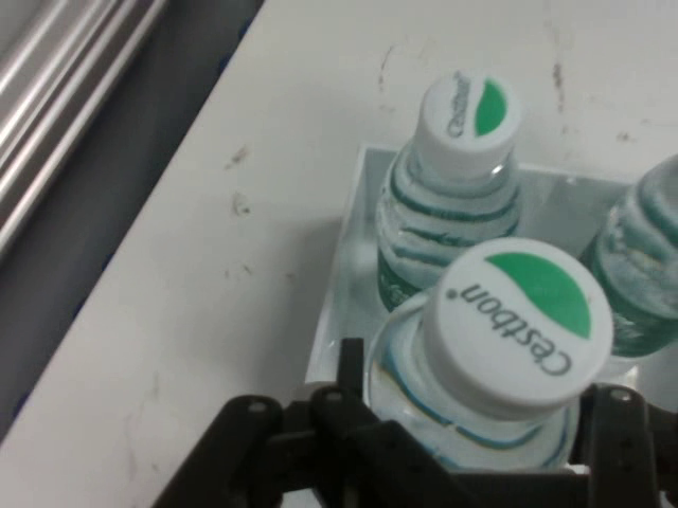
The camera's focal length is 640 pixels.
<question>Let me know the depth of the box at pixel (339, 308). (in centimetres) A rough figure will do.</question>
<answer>33 cm</answer>
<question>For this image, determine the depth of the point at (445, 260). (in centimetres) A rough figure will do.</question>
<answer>26 cm</answer>
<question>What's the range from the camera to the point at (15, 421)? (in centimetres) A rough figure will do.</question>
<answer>37 cm</answer>
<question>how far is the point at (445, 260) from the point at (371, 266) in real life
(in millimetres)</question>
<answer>125 mm</answer>
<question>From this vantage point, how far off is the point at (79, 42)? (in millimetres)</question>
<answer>526 mm</answer>
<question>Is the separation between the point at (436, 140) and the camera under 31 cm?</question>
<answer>Yes</answer>
